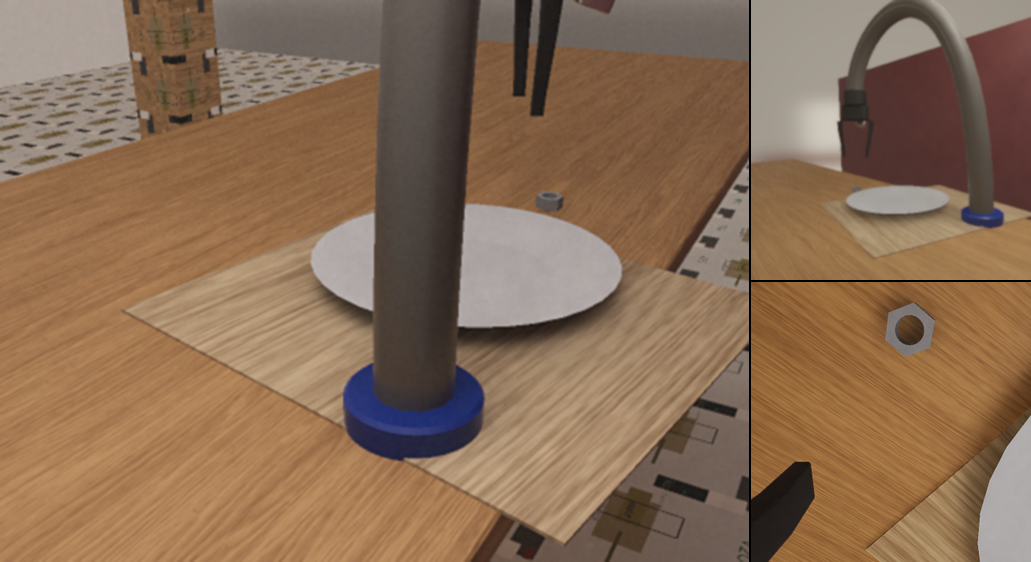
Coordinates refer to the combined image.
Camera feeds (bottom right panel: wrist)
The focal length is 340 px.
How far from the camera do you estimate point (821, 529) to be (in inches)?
10.24

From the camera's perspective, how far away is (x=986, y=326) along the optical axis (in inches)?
7.73

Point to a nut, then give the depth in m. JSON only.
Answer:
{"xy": [895, 333], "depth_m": 0.192}

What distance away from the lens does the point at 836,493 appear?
24.8cm

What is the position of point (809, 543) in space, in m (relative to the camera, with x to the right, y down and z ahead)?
(-0.061, 0.091, 0.266)

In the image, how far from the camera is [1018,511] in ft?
0.703

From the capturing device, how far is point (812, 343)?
8.47 inches

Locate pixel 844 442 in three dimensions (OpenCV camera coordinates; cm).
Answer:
(-3.1, 1.4, 23.4)

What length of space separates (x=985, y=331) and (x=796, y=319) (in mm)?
113

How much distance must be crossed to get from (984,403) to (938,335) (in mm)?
51

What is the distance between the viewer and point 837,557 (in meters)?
0.267

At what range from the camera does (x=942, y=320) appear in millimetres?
199

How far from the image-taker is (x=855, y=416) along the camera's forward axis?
227 millimetres

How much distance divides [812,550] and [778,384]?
0.422 feet
